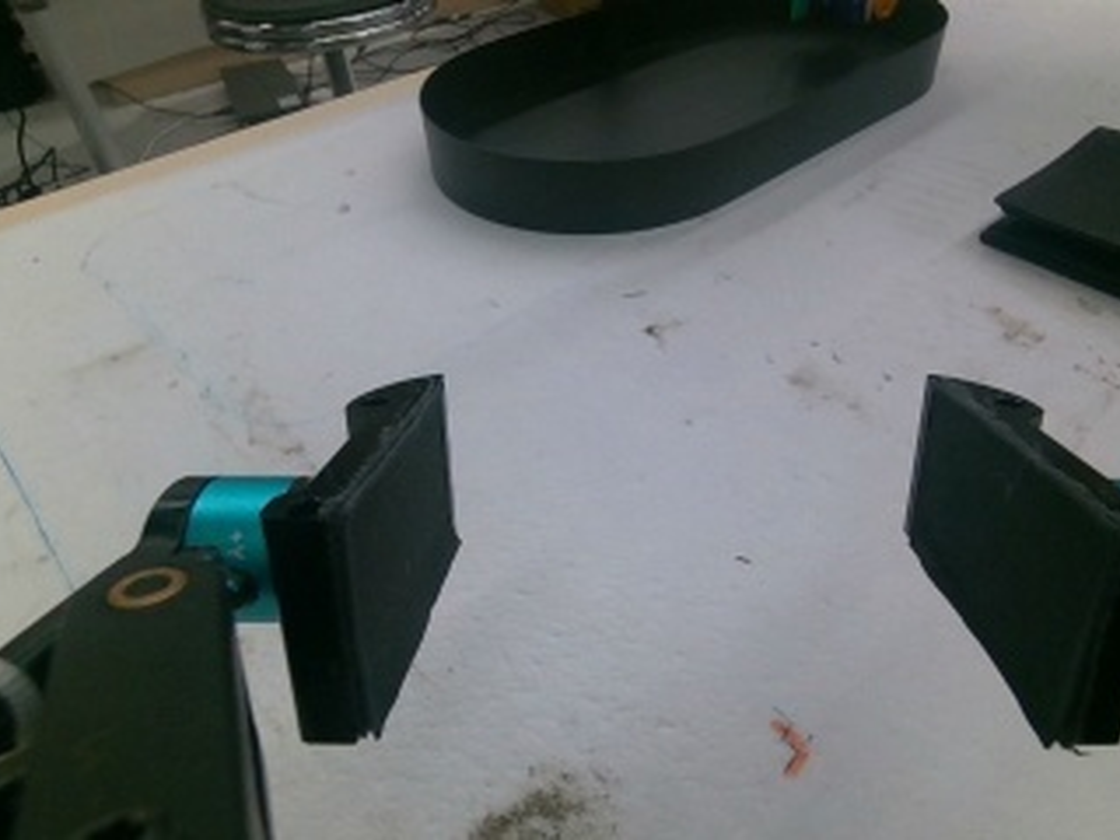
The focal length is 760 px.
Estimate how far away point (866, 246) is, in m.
0.282
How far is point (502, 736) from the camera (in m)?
0.153
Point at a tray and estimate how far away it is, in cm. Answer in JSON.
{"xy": [610, 120], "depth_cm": 36.9}
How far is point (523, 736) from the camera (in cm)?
15.3
